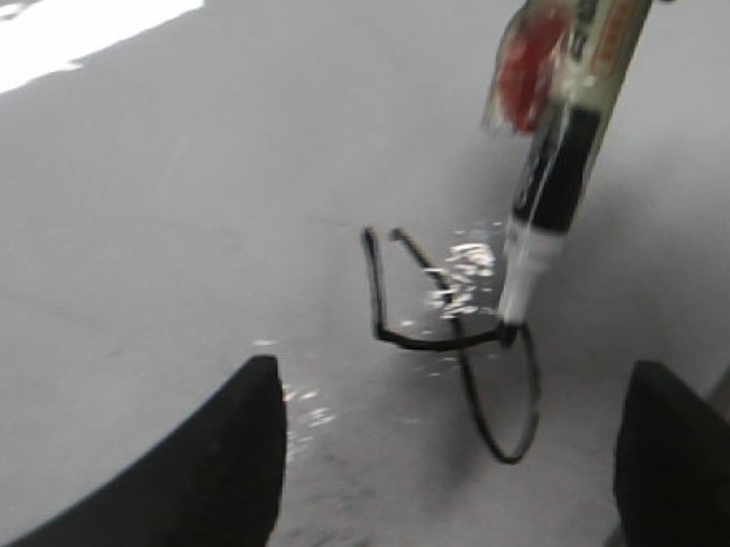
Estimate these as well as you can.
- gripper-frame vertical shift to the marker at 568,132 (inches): 1.0 up
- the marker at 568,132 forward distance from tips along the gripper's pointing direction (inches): 2.4
